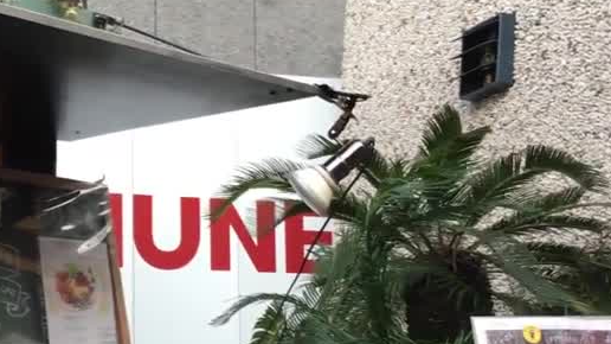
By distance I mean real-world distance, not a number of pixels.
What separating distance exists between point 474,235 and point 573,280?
2.00ft

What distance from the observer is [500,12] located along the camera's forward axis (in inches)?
252

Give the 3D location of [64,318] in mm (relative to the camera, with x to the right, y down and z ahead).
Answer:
(-851, 520, 4092)

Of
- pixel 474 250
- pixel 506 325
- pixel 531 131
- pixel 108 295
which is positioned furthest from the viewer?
pixel 531 131

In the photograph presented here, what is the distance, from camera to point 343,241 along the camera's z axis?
472 centimetres

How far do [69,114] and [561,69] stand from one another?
2.41m

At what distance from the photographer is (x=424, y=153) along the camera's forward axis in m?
5.08

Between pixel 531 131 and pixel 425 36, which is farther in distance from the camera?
pixel 425 36

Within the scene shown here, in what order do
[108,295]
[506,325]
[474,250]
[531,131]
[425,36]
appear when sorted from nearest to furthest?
[506,325]
[108,295]
[474,250]
[531,131]
[425,36]

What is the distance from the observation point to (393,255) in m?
5.05

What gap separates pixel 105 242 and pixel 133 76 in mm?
628

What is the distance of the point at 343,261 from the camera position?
462 centimetres

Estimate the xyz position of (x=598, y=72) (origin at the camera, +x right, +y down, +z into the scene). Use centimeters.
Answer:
(131, -44, 560)

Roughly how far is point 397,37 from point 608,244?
8.50 ft

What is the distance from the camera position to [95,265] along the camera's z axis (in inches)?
168

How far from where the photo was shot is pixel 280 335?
450cm

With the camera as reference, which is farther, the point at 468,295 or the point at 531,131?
the point at 531,131

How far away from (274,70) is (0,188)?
5.12 metres

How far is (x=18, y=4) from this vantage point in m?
4.69

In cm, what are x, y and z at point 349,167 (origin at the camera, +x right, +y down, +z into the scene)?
(18, -2, 493)

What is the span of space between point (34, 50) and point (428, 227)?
1800 millimetres

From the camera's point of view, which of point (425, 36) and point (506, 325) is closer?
point (506, 325)

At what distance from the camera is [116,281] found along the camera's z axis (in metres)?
4.31
